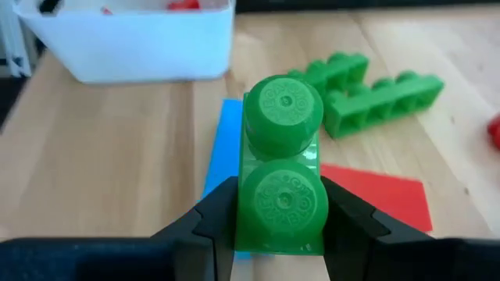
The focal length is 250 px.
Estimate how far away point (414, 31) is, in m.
0.36
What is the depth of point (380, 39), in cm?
34.9
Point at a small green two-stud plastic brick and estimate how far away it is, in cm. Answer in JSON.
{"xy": [282, 187], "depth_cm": 7.4}
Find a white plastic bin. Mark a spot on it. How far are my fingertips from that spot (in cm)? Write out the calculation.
Where the fingertips would meet: at (275, 184), depth ≈ 10.9 cm
White plastic bin: at (125, 35), depth ≈ 23.1 cm
Ahead = object depth − fingertip depth = 23.1 − 10.9 = 12.2 cm
Right of the fingertips ≈ -12.7 cm
Down from the fingertips ≈ -11.6 cm
Distance = √(ahead² + right² + down²) = √(12.2² + (-12.7)² + (-11.6)²) = 21.1 cm
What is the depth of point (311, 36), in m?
0.35
